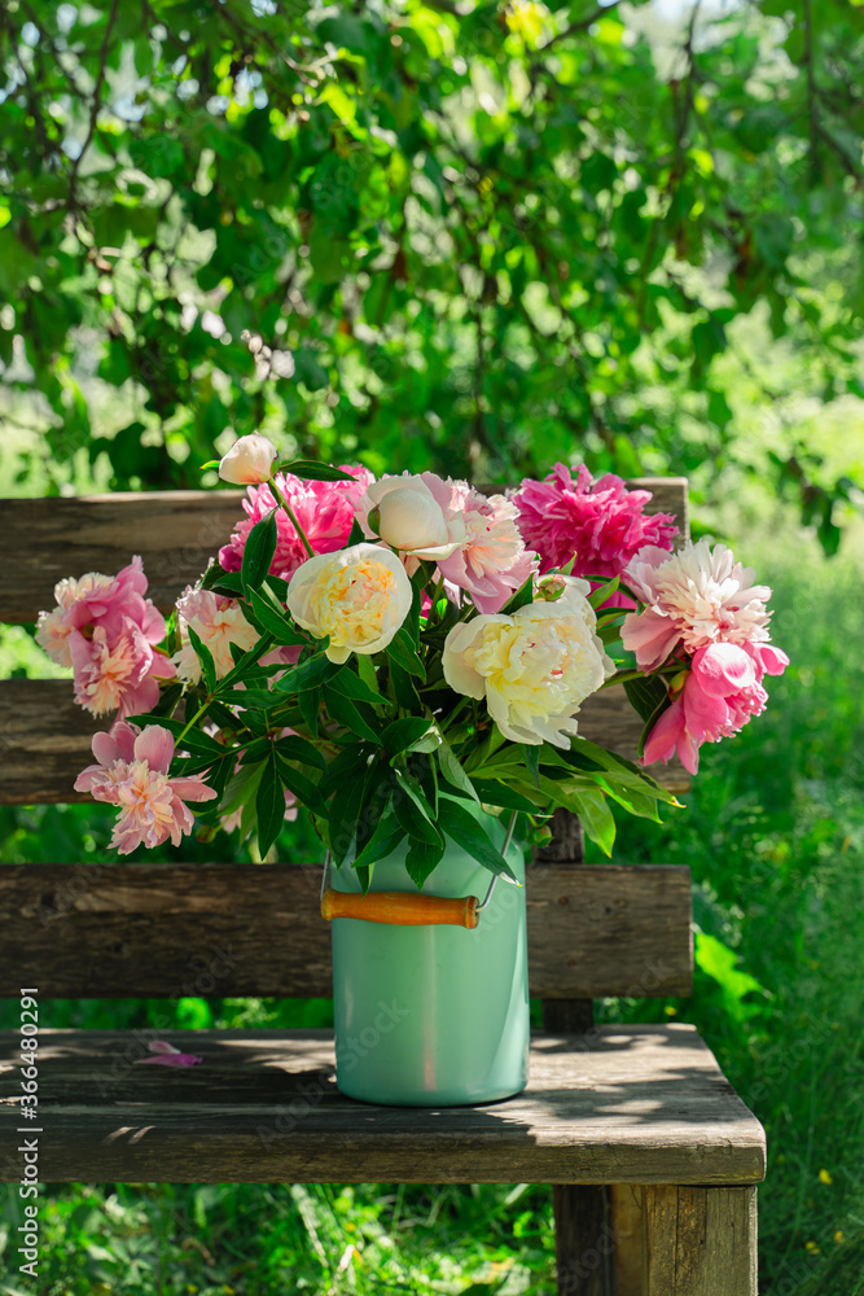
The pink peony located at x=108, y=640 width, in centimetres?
10.8 cm.

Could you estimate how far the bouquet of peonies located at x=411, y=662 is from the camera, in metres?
1.079 m.

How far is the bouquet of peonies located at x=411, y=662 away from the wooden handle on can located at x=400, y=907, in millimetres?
202 mm.

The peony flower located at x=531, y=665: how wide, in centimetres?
10.4 cm.

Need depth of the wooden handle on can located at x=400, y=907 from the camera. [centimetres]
116.7 cm.

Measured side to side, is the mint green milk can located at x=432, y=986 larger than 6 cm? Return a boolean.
True

